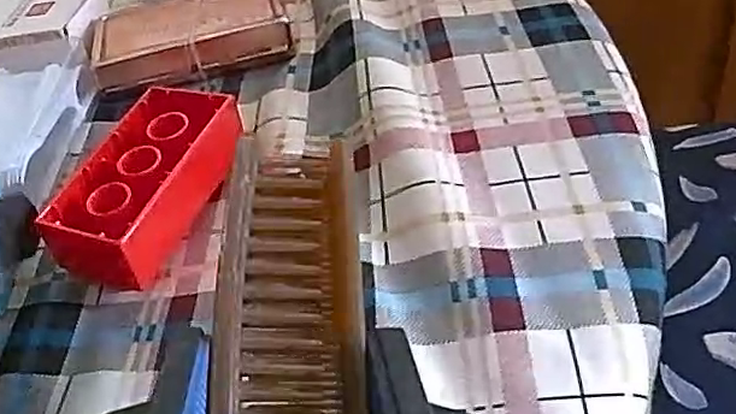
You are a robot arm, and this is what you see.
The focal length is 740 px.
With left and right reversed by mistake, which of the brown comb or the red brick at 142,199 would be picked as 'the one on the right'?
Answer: the red brick
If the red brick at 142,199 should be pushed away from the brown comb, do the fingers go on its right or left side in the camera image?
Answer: right
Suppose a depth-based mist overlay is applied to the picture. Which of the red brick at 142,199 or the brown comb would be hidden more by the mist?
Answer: the red brick
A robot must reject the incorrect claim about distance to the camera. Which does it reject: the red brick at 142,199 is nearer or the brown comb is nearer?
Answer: the red brick is nearer
